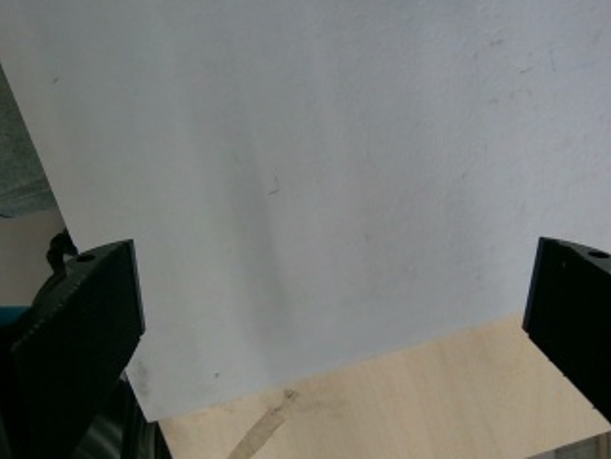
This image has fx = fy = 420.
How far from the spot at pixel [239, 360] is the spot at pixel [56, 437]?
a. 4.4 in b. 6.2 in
b. 6.2 in

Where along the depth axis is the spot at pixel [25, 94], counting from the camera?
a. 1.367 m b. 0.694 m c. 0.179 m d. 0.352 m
c. 0.179 m

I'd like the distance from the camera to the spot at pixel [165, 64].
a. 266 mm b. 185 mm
b. 185 mm

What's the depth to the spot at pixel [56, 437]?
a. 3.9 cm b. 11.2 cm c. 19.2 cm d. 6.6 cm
d. 6.6 cm

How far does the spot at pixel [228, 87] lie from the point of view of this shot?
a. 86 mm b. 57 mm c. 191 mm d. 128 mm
c. 191 mm

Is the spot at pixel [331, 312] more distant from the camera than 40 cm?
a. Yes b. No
b. No

